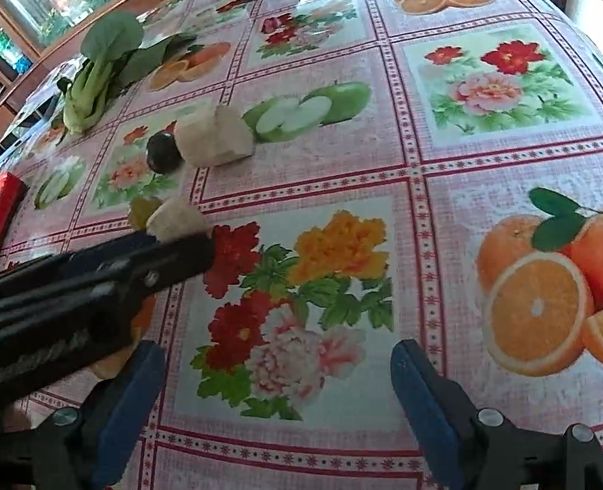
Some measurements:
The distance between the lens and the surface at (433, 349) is 12 cm.
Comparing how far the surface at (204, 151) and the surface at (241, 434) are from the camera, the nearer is the surface at (241, 434).
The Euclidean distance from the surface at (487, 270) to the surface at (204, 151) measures 15 cm.
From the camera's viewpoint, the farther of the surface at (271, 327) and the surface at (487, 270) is the surface at (271, 327).
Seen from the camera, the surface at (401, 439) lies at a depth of 11 cm.
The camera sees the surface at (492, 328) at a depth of 11 cm.
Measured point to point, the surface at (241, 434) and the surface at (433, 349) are 8 cm apart.
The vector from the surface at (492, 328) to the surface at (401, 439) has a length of 5 cm.
